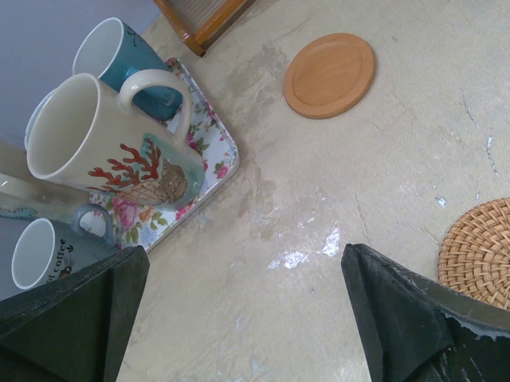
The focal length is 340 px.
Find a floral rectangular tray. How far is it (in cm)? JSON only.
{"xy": [145, 223], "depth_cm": 38.9}
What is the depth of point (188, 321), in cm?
32.5
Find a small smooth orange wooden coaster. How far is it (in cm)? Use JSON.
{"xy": [332, 67], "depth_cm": 32.2}
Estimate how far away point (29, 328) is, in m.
0.074
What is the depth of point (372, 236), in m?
0.264
